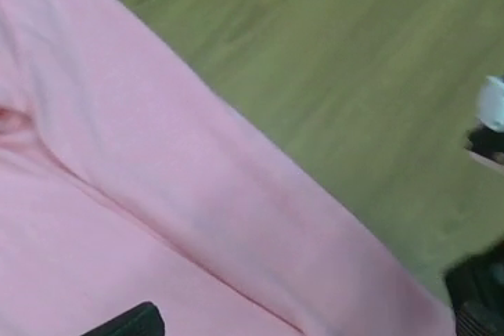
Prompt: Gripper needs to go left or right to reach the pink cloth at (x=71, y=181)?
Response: Left

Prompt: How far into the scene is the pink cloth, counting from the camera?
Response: About 327 millimeters

